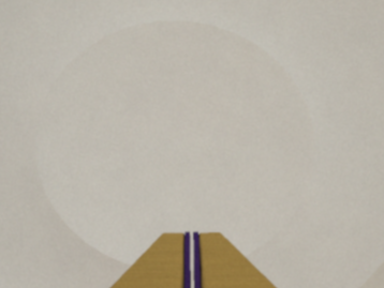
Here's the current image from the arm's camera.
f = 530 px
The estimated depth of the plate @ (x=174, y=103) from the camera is 9 inches.
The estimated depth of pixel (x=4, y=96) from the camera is 9 inches.
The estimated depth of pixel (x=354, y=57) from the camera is 8 inches.
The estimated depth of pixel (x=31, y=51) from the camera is 8 inches.
